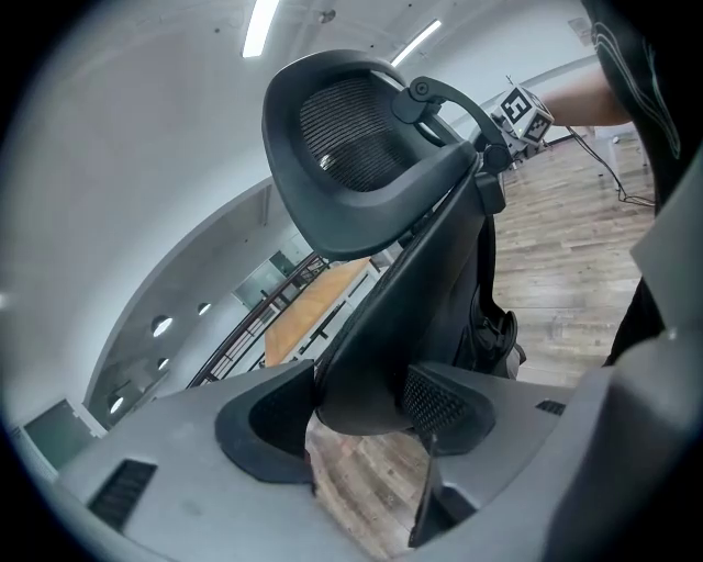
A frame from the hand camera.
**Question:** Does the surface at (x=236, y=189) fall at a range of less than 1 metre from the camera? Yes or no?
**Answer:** no

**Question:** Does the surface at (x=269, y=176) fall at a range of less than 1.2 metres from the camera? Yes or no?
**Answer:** no

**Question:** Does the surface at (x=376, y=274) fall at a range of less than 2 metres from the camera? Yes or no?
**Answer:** yes

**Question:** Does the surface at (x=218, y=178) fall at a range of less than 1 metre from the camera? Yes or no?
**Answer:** no

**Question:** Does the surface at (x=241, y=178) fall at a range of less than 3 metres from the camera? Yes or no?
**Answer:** yes

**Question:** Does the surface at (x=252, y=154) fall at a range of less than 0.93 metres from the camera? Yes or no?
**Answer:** no

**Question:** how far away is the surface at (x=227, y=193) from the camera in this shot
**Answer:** 1.63 metres

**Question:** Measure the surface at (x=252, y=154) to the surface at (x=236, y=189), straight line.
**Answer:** 0.68 metres

